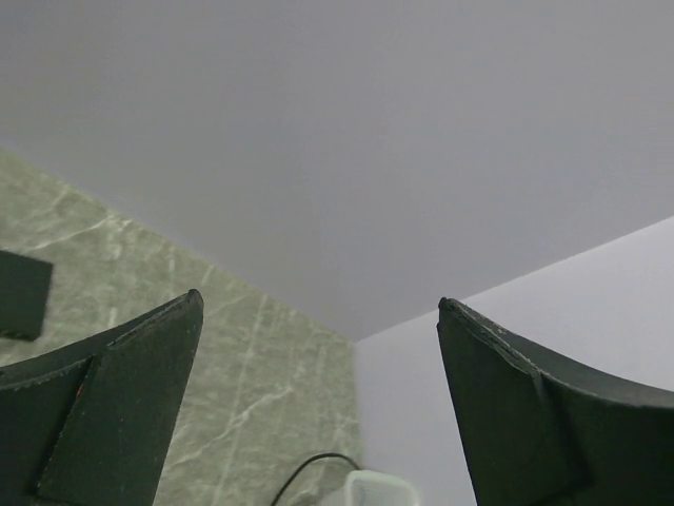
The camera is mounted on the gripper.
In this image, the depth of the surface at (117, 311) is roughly 61.2 cm.
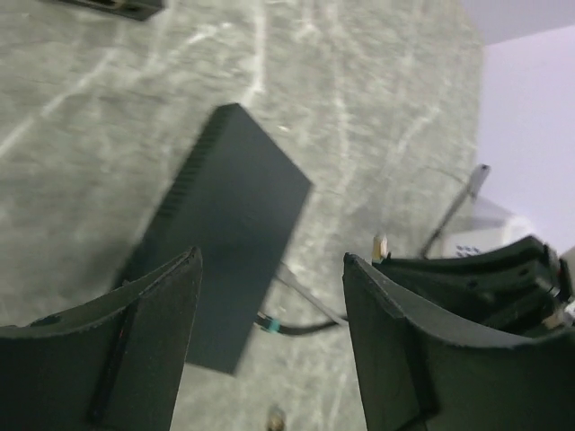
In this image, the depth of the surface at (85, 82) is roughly 18.3 cm.
